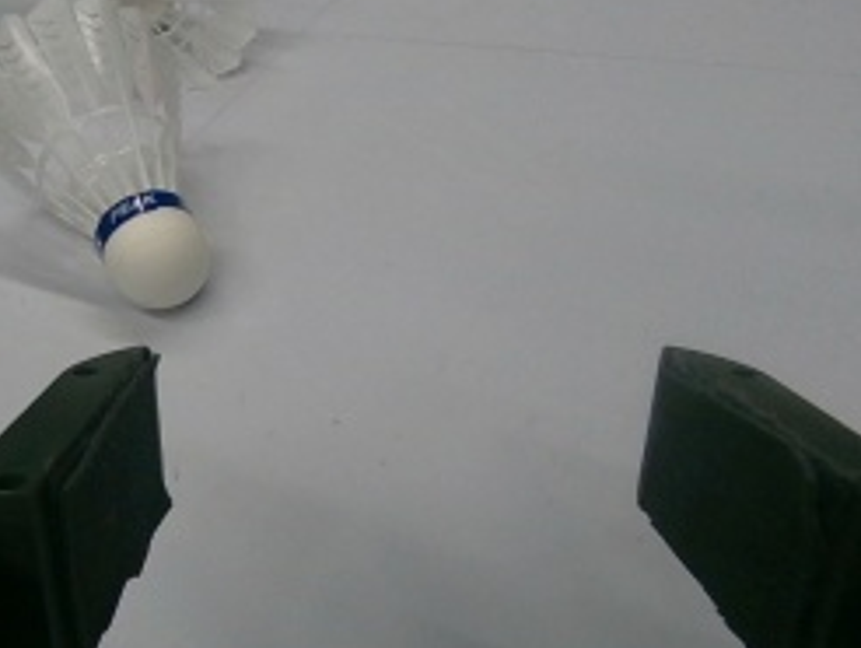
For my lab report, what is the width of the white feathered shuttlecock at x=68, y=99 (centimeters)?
7.0
